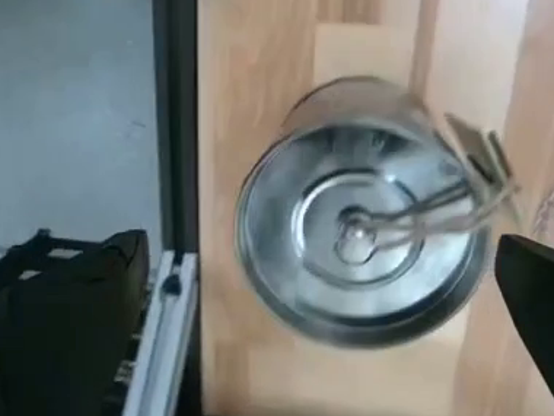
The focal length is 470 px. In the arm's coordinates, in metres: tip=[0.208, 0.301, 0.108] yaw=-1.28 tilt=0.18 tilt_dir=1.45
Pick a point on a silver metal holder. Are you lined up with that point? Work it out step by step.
Silver metal holder: pixel (360, 229)
Going straight down, the gripper lands at: (333, 207)
Error right in the picture ≈ 0.009 m
Error up in the picture ≈ -0.006 m
Picture right, in the arm's axes = (cos(yaw), sin(yaw)) = (cos(-1.28), sin(-1.28)) = (0.287, -0.958)
Picture up, in the arm's axes = (-sin(yaw), cos(yaw)) = (0.958, 0.287)
Move = error right × picture right + error up × picture up = 0.009 × (0.287, -0.958) + (-0.006) × (0.958, 0.287) = (-0.003, -0.010) m
Target = tip + move = (0.208, 0.301) + (-0.003, -0.010) = (0.205, 0.291) m
Distance to move = √((-0.003)² + (-0.010)²) = 0.010 m
Lined up (within 0.02 m)? 0.010 < 0.02, so yes
